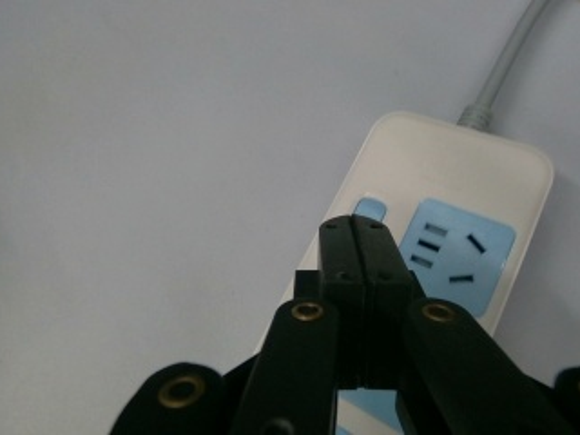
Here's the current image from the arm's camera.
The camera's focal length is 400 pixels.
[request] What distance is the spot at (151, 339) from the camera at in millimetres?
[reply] 192 mm.
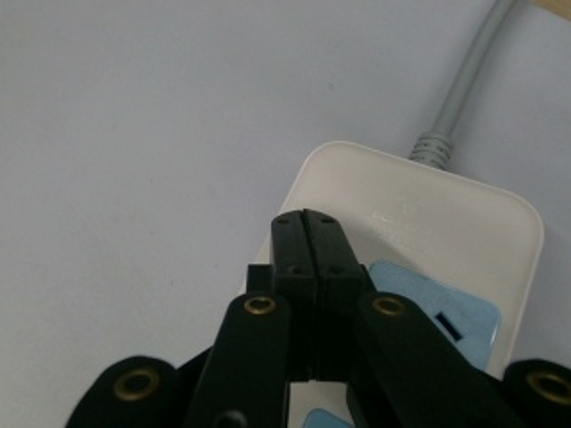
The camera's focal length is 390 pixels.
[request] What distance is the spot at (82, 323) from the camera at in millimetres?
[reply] 146 mm.
